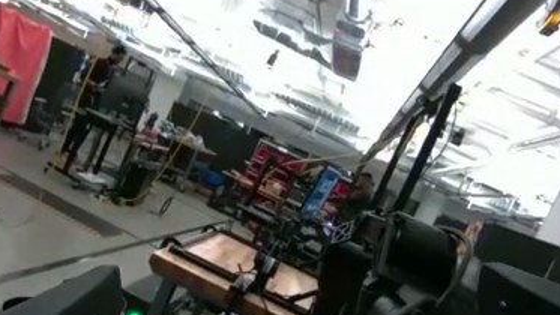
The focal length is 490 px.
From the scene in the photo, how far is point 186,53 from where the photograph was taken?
555.2cm

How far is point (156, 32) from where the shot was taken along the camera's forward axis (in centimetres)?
553.3

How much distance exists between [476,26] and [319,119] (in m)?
2.97

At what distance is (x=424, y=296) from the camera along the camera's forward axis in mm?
421

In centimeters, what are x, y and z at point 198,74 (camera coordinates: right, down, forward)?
(-92.2, -93.0, 557.4)

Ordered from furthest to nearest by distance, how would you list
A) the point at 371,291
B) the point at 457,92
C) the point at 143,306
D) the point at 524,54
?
1. the point at 524,54
2. the point at 143,306
3. the point at 457,92
4. the point at 371,291

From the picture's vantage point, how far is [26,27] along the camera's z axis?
5520 mm

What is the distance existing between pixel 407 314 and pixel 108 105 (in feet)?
18.82

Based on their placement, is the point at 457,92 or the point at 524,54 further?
the point at 524,54

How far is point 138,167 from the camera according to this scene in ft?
18.57

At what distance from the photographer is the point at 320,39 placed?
524.6cm

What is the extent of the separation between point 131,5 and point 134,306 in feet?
13.82

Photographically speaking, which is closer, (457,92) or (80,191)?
(457,92)

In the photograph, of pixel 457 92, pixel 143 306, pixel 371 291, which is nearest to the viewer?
pixel 371 291

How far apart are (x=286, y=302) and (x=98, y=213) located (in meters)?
3.61

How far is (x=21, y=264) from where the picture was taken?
3.05 m

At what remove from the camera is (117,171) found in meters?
5.68

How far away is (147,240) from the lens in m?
4.67

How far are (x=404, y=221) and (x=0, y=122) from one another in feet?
19.83

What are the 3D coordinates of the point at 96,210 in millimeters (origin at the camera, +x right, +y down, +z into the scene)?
(-1900, 553, 4932)

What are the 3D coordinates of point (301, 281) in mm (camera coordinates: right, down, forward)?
(94, 567, 2188)

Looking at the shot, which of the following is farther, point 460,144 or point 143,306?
point 460,144

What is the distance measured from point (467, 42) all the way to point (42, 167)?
4.78 metres
